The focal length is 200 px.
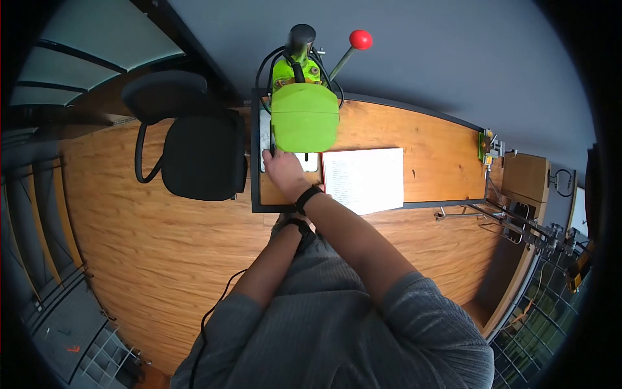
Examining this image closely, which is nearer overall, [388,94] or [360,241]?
[360,241]

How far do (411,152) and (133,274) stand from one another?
260.2 cm

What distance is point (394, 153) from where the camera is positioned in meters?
0.611

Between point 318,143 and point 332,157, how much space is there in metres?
0.401

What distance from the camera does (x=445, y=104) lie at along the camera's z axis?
0.601 meters

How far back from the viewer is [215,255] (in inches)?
63.27

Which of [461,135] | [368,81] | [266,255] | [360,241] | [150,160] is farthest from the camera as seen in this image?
[150,160]

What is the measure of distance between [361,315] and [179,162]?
102.8 cm

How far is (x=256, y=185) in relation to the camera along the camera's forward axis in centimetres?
61.8

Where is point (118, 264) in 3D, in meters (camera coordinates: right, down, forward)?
(-1.956, 0.756, 1.392)

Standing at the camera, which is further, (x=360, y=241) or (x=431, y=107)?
(x=431, y=107)

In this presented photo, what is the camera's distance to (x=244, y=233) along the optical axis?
1560mm

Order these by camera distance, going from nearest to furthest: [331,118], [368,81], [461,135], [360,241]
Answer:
[331,118] < [360,241] < [368,81] < [461,135]

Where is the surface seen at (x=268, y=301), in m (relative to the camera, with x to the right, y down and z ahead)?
(-0.055, 0.202, 0.334)

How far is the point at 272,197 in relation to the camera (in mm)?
623

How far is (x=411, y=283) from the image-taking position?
22.9 cm

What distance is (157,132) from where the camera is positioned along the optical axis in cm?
133.8

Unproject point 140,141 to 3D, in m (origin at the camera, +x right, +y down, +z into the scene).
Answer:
(-0.773, -0.261, 0.722)

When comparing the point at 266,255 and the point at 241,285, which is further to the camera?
the point at 266,255

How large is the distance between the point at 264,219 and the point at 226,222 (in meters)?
0.319

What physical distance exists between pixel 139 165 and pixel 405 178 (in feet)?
3.905

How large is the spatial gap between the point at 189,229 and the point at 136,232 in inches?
25.29

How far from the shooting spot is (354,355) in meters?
0.178
